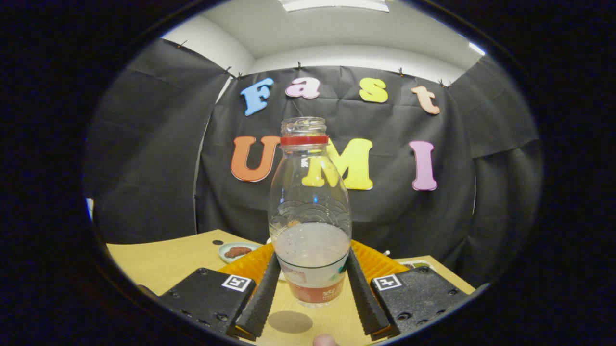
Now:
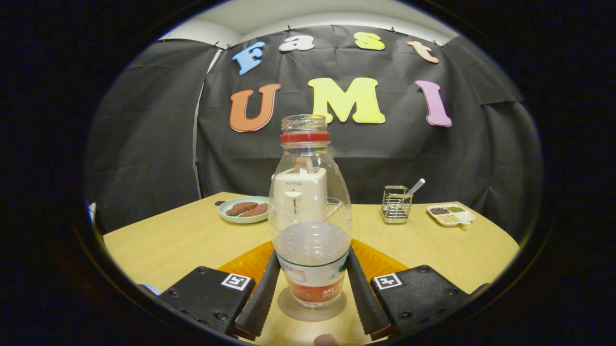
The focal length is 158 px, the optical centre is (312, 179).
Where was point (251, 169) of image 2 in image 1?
[248, 218]
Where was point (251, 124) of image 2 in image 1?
[250, 174]
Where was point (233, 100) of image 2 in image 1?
[236, 144]
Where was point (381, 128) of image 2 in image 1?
[367, 194]
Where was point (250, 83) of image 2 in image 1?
[254, 129]
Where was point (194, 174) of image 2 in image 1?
[192, 209]
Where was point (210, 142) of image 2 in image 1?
[211, 181]
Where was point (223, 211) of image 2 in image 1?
[221, 252]
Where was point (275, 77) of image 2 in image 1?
[277, 127]
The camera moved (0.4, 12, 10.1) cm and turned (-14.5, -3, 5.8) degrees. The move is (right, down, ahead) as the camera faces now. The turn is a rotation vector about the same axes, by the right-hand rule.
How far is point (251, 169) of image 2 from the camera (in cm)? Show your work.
Same point in image 1: (248, 218)
Lens distortion: too large to triangulate
Depth ≈ 76.4 cm
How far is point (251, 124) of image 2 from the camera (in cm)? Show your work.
Same point in image 1: (250, 174)
Lens distortion: too large to triangulate
Depth ≈ 75.0 cm
